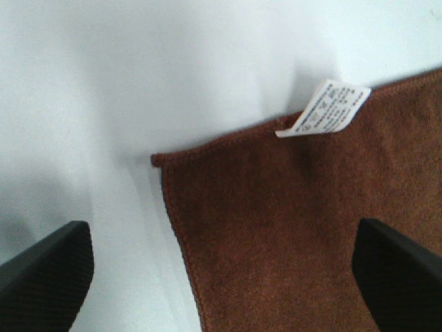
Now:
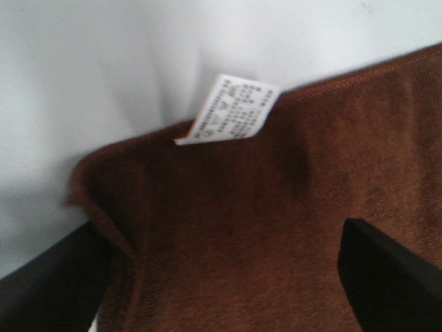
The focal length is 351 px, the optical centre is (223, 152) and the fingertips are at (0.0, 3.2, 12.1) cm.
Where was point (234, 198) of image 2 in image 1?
[322, 184]
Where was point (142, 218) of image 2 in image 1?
[246, 197]
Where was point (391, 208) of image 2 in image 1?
out of view
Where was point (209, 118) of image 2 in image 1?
[309, 116]
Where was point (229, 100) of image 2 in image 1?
[329, 100]
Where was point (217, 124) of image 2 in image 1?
[314, 120]
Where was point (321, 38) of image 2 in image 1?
[395, 42]
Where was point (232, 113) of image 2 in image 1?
[328, 111]
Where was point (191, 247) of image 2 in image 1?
[287, 224]
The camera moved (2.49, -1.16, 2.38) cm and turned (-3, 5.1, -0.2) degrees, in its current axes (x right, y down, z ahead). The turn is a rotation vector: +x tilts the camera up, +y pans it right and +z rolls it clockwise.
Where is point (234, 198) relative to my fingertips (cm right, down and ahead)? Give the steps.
Match in image 1: (322, 184)
Lens distortion: small
Corrected for the turn = (322, 184) rotated by (3, -5.1, 0.2) degrees = (289, 165)
Parallax in x = 289 − 234 = 55 px
Pixels from centre = 289 − 223 = 66 px
Depth = (focal length × move right − pixels from centre × move ahead) / parallax = (351 × 2.49 − 66 × 2.38) / 55 = (873.99 − 157.08) / 55 = 716.91 / 55 = 13.0 cm
Right of the camera = (x − centre x) × depth / focal length = (234 − 223) × 13.0 / 351 = 0.4 cm
Down from the camera = (y − centre y) × depth / focal length = (198 − 152) × 13.0 / 351 = 1.7 cm
Offset = (right, down, depth) − fingertips = (0.4, 1.7, 13.0) − (0.0, 3.2, 12.1) = (0.4, -1.5, 0.9) cm
Between the fingers? maybe
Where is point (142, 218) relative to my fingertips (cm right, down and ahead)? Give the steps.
Match in image 1: (246, 197)
Lens distortion: small
Corrected for the turn = (246, 197) rotated by (3, -5.1, 0.2) degrees = (215, 178)
Parallax in x = 215 − 142 = 73 px
Pixels from centre = 215 − 223 = -8 px
Depth = (focal length × move right − pixels from centre × move ahead) / parallax = (351 × 2.49 − (-8) × 2.38) / 73 = (873.99 − (-19.04)) / 73 = 893.03 / 73 = 12.2 cm
Right of the camera = (x − centre x) × depth / focal length = (142 − 223) × 12.2 / 351 = -2.8 cm
Down from the camera = (y − centre y) × depth / focal length = (218 − 152) × 12.2 / 351 = 2.3 cm
Offset = (right, down, depth) − fingertips = (-2.8, 2.3, 12.2) − (0.0, 3.2, 12.1) = (-2.8, -0.9, 0.1) cm
Between the fingers? maybe
